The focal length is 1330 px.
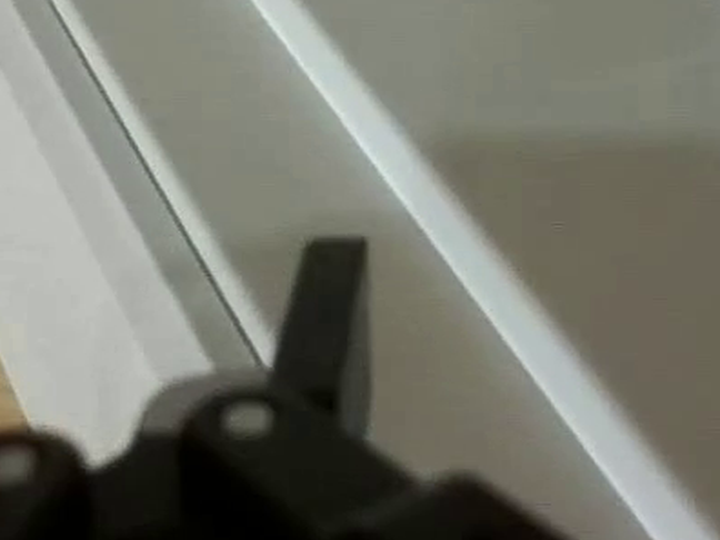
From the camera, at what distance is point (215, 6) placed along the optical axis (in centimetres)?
30.2

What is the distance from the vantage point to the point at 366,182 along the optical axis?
266 millimetres

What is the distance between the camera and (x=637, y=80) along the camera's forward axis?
286 millimetres

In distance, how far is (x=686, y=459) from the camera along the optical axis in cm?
22.1

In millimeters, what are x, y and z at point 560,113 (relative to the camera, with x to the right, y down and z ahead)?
(42, -33, 276)

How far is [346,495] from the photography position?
0.105 m

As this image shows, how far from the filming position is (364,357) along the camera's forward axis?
0.483ft

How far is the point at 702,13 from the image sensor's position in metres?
0.306

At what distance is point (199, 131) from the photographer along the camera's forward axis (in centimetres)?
27.5

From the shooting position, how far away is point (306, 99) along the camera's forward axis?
0.282m

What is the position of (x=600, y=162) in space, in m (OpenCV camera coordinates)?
(0.049, -0.022, 0.267)

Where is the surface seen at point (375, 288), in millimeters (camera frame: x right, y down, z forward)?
(3, 3, 247)
